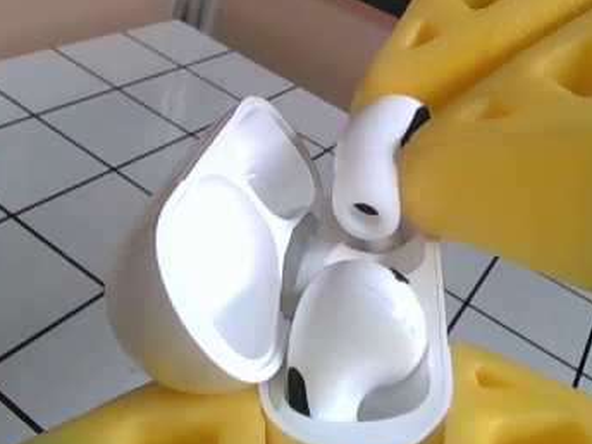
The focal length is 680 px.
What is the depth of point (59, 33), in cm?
74.6
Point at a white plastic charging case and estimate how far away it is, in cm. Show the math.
Pixel: (217, 260)
Opposite edges: (157, 196), (435, 426)
Size in the image = √((435 − 157)² + (426 − 196)²) = 361 px
Actual size ≈ 3.8 cm
Distance from the camera = focal length × actual size ÷ size in the image = 680 × 3.8 ÷ 361 = 7.2 cm
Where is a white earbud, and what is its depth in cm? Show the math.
Pixel: (358, 339)
Opposite edges: (289, 340), (425, 340)
Size in the image = 425 − 289 = 136 px
Actual size ≈ 1.5 cm
Distance from the camera = focal length × actual size ÷ size in the image = 680 × 1.5 ÷ 136 = 7.5 cm
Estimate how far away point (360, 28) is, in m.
0.823
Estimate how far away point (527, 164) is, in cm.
9.1
